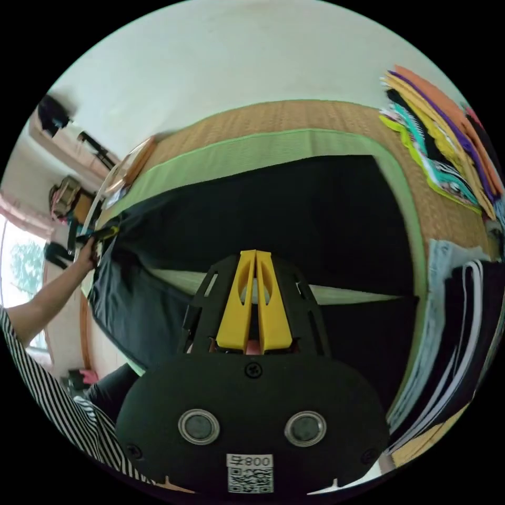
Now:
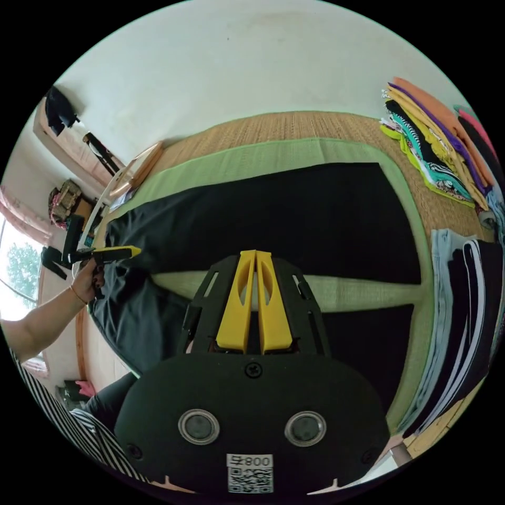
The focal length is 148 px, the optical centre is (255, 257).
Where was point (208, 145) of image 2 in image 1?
[197, 139]
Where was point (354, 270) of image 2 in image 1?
[332, 277]
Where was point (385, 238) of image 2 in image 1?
[372, 242]
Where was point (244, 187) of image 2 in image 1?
[227, 185]
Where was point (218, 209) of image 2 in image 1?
[202, 209]
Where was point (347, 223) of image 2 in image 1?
[331, 225]
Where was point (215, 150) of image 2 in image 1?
[204, 144]
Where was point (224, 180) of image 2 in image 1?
[210, 178]
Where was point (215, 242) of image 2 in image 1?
[199, 243]
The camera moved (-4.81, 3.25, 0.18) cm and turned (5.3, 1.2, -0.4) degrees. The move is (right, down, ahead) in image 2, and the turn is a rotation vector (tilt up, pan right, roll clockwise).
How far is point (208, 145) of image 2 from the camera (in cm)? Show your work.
In image 1: (197, 139)
Lens distortion: too large to triangulate
Estimated depth ≈ 53.2 cm
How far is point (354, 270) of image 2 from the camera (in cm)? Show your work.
In image 1: (332, 277)
Lens distortion: too large to triangulate
Estimated depth ≈ 22.7 cm
